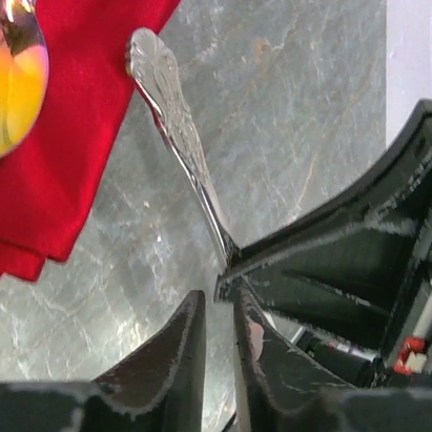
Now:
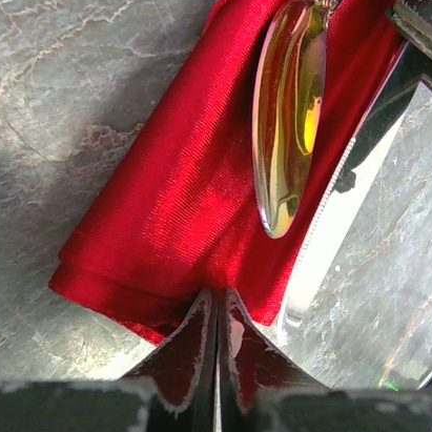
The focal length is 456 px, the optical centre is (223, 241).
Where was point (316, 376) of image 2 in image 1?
[161, 311]
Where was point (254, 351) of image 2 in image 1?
on the gripper
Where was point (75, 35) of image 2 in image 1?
out of view
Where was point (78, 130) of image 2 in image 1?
out of view
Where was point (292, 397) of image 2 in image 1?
on the gripper
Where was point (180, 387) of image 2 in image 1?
on the gripper
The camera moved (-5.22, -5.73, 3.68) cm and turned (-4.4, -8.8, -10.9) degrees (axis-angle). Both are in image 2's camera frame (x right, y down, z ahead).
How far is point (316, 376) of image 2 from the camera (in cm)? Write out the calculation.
In image 1: (161, 311)
Lens distortion: small
Without the rotation = (161, 311) rotated by (4.4, 8.8, 10.9) degrees = (223, 269)
Parallax in y = 269 - 376 = -107 px
Pixels from centre = 269 - 241 = 28 px
Depth = (focal length × move down - pixels from centre × move ahead) / parallax = (456 × (-5.73) - 28 × 3.68) / (-107) = (-2612.88 - 103.04) / (-107) = -2715.92 / (-107) = 25.4 cm
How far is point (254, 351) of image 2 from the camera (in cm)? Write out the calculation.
In image 1: it moves with the camera, so can't triangulate
Estimated depth ≈ 9.2 cm
